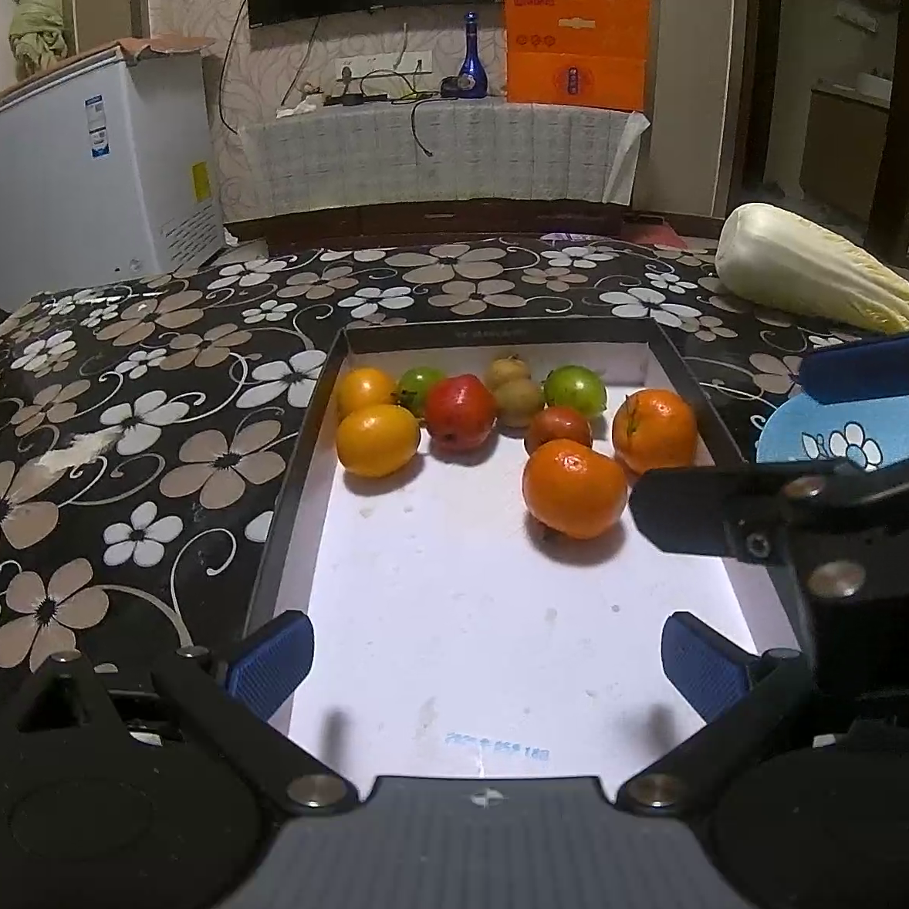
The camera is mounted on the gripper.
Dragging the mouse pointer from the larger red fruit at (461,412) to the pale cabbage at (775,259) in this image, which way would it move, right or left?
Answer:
Right
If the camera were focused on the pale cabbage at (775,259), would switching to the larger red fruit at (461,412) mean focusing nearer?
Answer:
Yes
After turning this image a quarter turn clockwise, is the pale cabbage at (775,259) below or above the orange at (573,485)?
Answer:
Below
